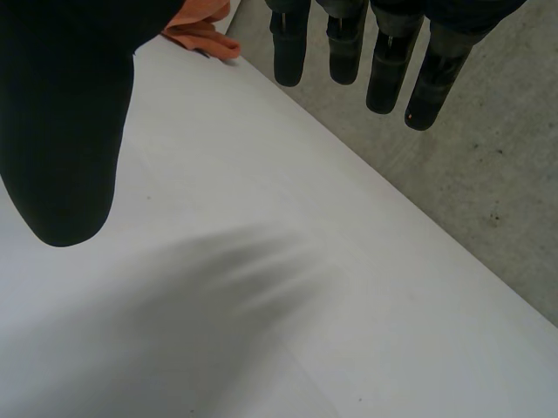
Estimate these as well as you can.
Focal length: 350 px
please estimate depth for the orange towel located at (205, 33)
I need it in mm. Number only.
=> 682
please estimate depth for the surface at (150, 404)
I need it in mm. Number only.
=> 153
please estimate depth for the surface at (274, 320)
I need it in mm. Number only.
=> 234
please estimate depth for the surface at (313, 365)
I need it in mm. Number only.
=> 223
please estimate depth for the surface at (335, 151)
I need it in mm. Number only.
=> 662
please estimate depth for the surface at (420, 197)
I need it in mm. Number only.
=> 686
